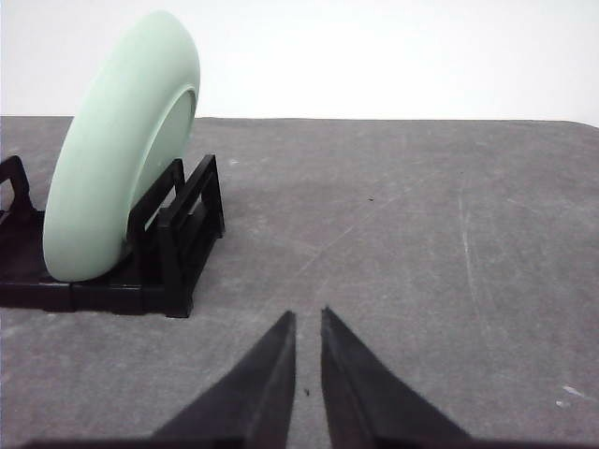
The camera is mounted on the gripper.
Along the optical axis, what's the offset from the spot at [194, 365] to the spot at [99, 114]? About -0.052 m.
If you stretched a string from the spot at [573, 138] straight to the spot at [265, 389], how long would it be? 0.682 m
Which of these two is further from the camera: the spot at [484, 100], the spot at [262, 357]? The spot at [484, 100] is deeper.
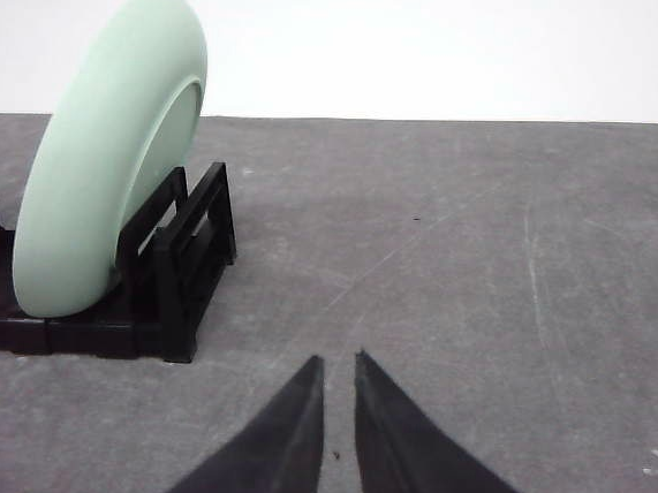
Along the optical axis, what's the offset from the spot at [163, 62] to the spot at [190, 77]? About 0.039 m.
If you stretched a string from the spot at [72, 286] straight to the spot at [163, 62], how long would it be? 0.116 m
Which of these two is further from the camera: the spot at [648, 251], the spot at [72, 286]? The spot at [648, 251] is deeper.
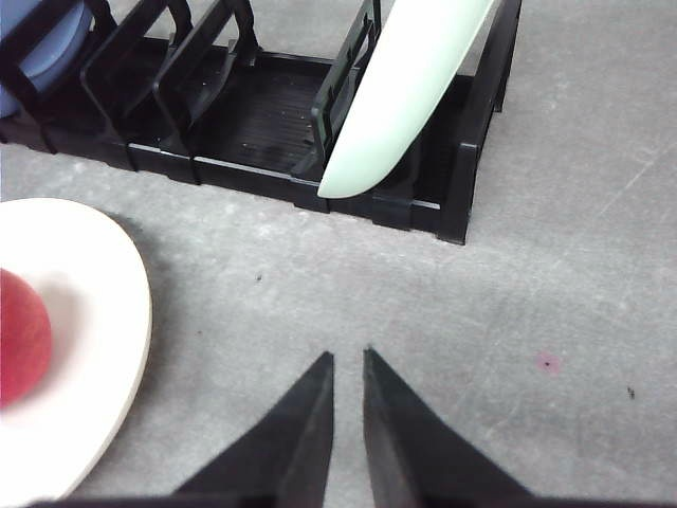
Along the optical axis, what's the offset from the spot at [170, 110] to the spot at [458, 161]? About -0.054 m.
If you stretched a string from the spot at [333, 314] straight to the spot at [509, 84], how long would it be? 0.200 m
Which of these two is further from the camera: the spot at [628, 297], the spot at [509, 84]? The spot at [509, 84] is deeper.
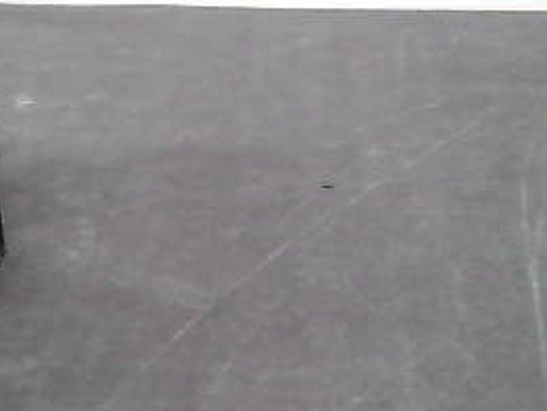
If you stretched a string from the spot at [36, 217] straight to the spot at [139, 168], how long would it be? 0.068 m
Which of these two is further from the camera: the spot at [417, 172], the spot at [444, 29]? The spot at [444, 29] is deeper.
